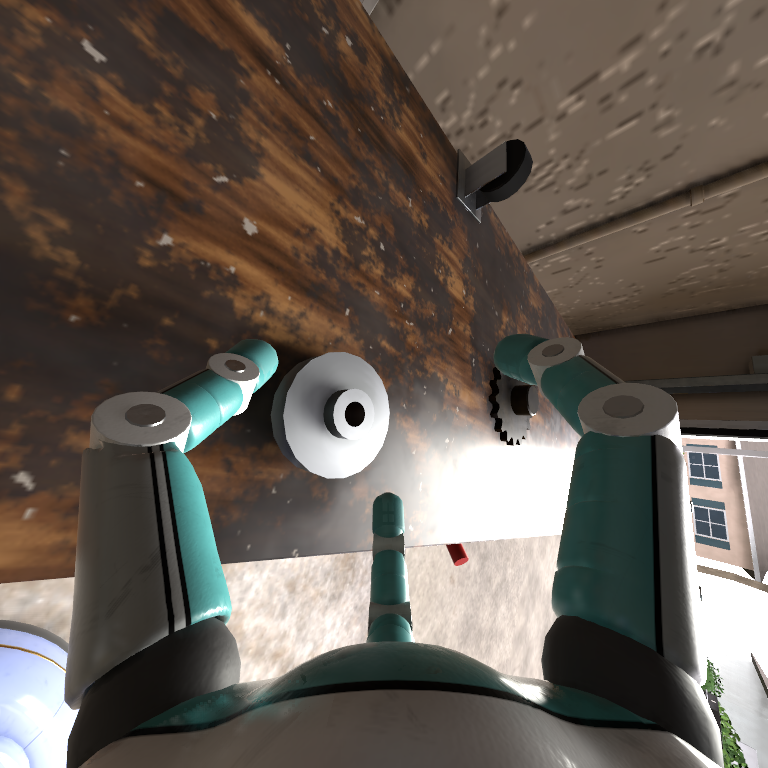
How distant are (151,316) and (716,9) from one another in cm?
61.3

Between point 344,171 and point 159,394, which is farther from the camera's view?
point 344,171

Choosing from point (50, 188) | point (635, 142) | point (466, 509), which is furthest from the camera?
point (635, 142)

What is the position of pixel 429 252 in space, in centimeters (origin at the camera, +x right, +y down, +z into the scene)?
(4.2, -12.1, 25.3)

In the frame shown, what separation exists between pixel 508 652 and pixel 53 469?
293.0cm

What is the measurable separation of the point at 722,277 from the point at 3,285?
1034 millimetres

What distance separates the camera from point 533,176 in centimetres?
48.7

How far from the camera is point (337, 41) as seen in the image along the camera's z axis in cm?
19.5

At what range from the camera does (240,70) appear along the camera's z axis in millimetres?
147

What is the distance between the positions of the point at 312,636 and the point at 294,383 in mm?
1305

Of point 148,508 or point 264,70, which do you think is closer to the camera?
point 148,508

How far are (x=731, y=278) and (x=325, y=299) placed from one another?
92.8cm

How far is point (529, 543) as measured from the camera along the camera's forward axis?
241.6 centimetres

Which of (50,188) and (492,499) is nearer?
(50,188)

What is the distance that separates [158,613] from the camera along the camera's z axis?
0.04 m

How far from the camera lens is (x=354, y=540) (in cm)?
17.7

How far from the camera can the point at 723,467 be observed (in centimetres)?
1407.7

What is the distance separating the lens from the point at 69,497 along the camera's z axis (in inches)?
3.82

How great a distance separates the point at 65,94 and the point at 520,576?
2989 millimetres

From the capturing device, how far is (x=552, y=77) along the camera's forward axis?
36.7cm

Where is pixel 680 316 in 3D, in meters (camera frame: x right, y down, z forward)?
(0.806, -0.184, 0.751)

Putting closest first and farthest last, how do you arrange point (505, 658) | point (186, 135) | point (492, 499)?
point (186, 135), point (492, 499), point (505, 658)

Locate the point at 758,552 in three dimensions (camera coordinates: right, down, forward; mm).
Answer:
(16881, 7595, 12456)
